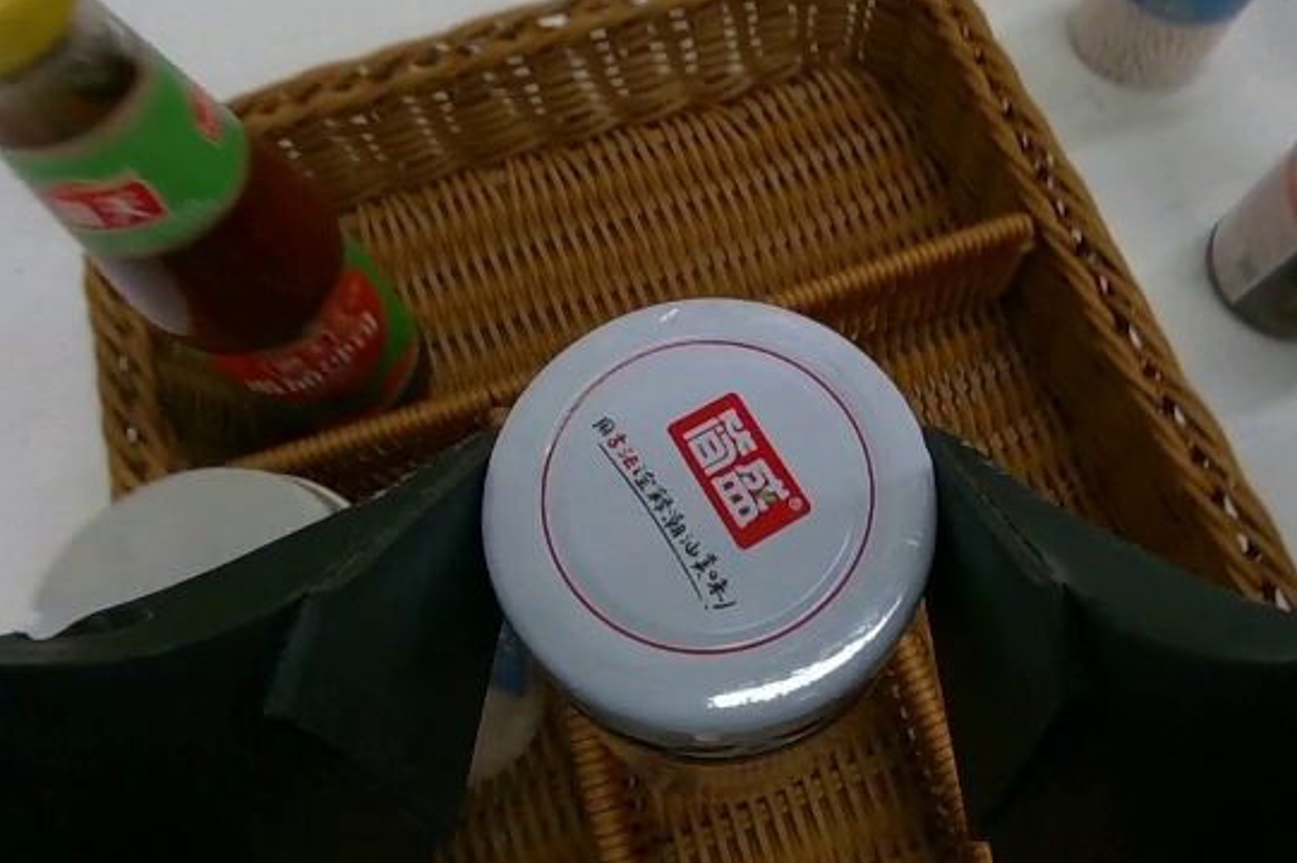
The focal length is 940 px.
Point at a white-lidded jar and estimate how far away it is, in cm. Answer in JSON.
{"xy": [710, 478], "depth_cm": 12.7}
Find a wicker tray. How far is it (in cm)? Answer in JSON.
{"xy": [797, 123], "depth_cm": 35.5}
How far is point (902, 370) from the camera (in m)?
0.32
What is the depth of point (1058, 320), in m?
0.30
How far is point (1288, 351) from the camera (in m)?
0.34
